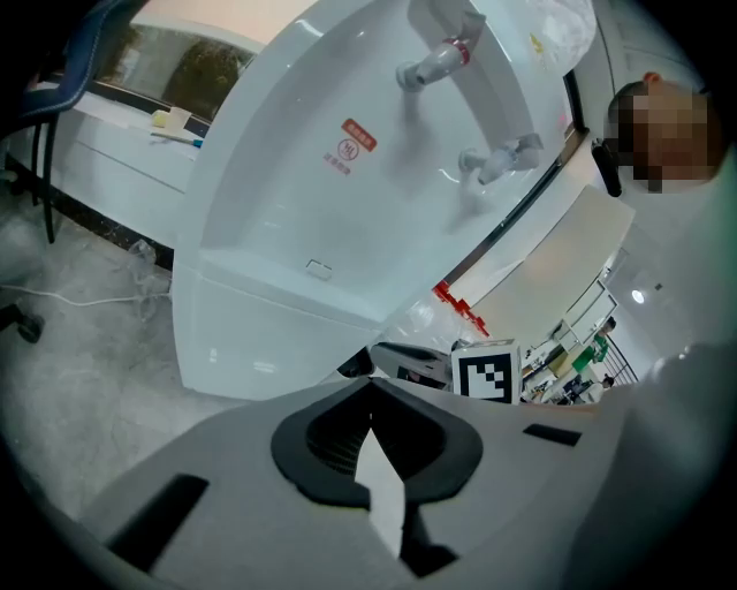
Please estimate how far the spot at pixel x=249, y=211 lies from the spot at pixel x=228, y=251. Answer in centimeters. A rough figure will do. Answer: 4 centimeters
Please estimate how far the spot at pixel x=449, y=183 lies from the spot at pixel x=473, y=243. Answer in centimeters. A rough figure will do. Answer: 9 centimeters
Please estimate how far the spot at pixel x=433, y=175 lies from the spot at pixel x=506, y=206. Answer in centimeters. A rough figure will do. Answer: 11 centimeters
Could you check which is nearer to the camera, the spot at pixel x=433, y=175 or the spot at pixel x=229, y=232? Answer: the spot at pixel x=229, y=232
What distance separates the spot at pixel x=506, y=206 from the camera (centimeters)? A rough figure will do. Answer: 18 centimeters
